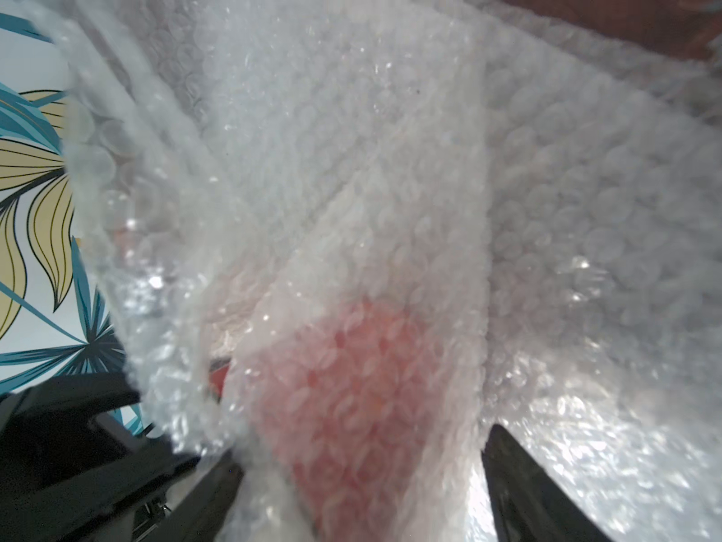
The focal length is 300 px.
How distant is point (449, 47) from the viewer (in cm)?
10.1

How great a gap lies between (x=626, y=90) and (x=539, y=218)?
3.8 centimetres

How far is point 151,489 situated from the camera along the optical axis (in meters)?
0.10

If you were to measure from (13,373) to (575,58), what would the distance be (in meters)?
0.79

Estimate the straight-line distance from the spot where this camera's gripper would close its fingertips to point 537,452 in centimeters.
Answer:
7.5

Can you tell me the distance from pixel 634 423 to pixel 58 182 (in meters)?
0.69

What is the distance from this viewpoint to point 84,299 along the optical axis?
0.56 m

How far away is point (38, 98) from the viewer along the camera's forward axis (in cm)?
43.9

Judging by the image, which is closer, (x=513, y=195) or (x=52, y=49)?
(x=513, y=195)

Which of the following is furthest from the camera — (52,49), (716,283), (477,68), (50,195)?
(50,195)

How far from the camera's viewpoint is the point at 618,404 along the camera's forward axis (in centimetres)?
10.0

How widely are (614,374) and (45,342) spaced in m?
0.76

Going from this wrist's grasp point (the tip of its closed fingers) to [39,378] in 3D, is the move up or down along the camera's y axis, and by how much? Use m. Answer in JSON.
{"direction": "down", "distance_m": 0.121}

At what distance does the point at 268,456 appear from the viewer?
0.257ft

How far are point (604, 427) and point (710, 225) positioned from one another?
0.07 metres

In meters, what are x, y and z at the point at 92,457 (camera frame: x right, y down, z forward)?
(-0.110, 0.071, 0.130)

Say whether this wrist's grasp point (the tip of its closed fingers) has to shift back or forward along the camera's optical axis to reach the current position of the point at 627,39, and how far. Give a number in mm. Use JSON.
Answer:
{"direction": "back", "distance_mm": 17}

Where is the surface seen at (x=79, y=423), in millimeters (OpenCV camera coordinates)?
(-110, 56, 124)

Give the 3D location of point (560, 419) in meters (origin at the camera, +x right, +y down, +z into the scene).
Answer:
(0.076, 0.052, 0.113)

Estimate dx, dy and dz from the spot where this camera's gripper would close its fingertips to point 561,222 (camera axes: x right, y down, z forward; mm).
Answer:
(61, -64, 1)

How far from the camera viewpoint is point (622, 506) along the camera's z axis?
0.351 ft

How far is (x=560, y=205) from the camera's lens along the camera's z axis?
9.5cm

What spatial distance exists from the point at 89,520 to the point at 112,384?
5.5 centimetres

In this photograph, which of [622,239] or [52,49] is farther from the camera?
[52,49]

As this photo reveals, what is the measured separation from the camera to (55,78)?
0.45 metres

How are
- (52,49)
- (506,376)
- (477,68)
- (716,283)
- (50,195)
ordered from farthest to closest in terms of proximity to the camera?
(50,195), (52,49), (506,376), (477,68), (716,283)
